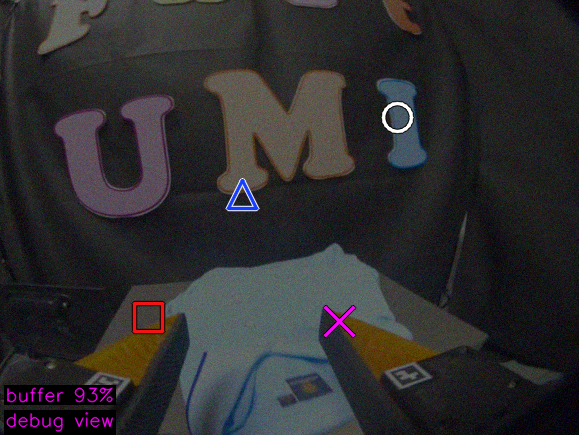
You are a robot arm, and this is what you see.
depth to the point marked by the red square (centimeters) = 28.3
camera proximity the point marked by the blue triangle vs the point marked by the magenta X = point marked by the magenta X
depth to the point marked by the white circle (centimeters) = 65.6
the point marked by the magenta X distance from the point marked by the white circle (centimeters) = 70.0
